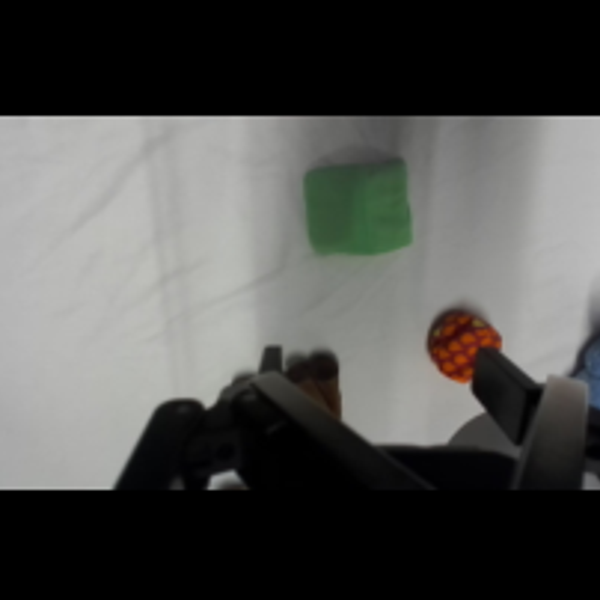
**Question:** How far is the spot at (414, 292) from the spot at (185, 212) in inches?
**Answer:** About 10 in.

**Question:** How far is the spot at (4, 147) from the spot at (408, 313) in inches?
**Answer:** About 18 in.

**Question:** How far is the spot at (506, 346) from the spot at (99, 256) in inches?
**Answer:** About 18 in.

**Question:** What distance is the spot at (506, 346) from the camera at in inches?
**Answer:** About 16 in.

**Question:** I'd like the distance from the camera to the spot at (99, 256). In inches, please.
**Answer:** About 15 in.

